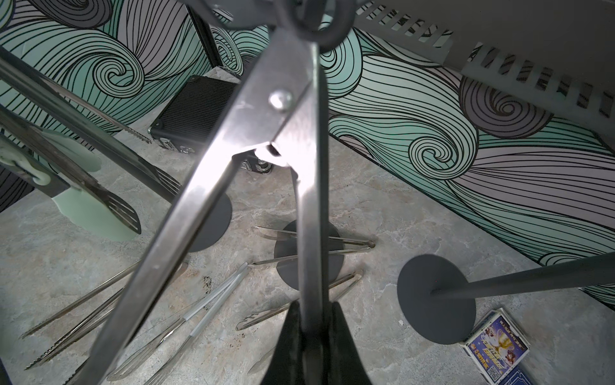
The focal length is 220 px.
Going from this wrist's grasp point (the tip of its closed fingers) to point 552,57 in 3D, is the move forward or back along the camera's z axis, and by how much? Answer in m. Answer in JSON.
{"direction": "forward", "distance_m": 0.048}

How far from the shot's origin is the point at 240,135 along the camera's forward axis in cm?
6.0

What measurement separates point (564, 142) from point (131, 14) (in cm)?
90.1

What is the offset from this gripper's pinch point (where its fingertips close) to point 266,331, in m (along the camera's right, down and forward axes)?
(-0.082, 0.180, 0.282)

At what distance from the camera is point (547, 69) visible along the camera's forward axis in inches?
6.45

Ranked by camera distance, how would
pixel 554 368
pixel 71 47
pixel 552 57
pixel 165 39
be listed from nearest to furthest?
pixel 552 57
pixel 554 368
pixel 71 47
pixel 165 39

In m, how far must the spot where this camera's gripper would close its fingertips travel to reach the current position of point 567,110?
0.222

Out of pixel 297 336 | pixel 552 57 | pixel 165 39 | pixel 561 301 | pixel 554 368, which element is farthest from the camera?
pixel 165 39

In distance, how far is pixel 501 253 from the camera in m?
0.443

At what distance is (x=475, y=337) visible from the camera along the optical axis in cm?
36.8

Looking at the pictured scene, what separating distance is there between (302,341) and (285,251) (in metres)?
0.376

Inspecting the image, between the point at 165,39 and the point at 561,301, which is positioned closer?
the point at 561,301

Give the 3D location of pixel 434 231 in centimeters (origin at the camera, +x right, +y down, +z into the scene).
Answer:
(26.5, 8.4, 47.1)

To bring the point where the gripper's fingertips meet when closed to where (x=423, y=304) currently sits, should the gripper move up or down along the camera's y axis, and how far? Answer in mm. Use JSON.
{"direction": "down", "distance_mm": 146}

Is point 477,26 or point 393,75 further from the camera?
point 393,75

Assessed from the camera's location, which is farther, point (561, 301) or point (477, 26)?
point (561, 301)

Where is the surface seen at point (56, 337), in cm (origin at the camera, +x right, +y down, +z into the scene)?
(-43.6, 23.2, 36.7)

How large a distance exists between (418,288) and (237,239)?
1.212 feet

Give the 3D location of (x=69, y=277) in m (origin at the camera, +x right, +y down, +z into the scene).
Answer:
(-0.463, 0.154, 0.410)

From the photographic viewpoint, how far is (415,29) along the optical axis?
186 mm

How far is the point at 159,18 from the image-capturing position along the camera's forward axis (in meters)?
0.575

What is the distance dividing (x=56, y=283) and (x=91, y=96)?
1.378 ft

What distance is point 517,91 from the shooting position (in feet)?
0.554

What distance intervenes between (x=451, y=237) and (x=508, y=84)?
0.369 meters

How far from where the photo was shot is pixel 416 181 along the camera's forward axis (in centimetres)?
52.5

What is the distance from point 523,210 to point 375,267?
11.44 inches

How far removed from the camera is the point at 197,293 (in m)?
0.403
